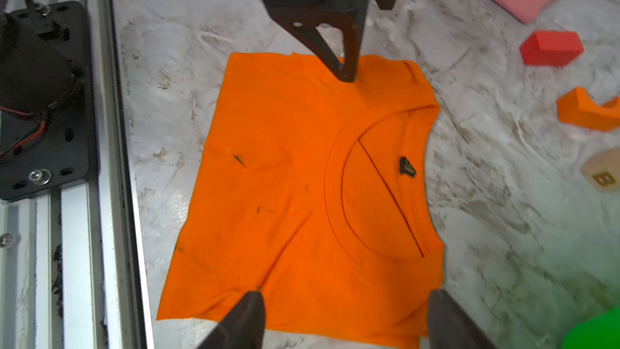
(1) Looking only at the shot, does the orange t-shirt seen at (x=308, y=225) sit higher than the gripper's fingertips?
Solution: Yes.
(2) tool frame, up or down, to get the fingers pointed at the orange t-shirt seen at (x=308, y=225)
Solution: Down.
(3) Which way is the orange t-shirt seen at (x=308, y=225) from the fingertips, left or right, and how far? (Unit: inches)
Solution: 1.5in to the left.
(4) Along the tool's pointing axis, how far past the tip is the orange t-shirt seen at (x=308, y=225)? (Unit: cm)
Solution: 13.4cm.
